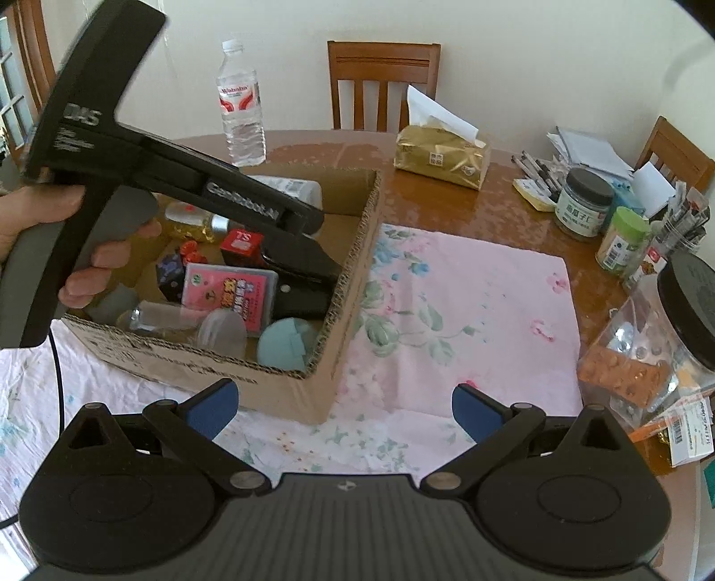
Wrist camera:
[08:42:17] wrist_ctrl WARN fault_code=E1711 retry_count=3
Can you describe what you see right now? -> A hand holds a black device over an open box of small items on a table with a floral cloth, with jars, a bottle and wooden chairs around it and black gripper fingers at the bottom of the view.
Q: distance between pixel (371, 164) and the pink floral cloth @ (469, 290)? -> I'd say 28.6 cm.
camera to the pink card pack @ (233, 290) distance pls -> Estimated at 26.6 cm.
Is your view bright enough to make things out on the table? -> Yes, the scene is well lit and the things on the table are easy to make out.
Can you tell how far pixel (540, 106) is from the camera? -> Estimated at 91.2 cm.
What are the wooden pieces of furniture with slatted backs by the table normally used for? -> They are chairs, used for sitting on.
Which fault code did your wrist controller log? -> E1711
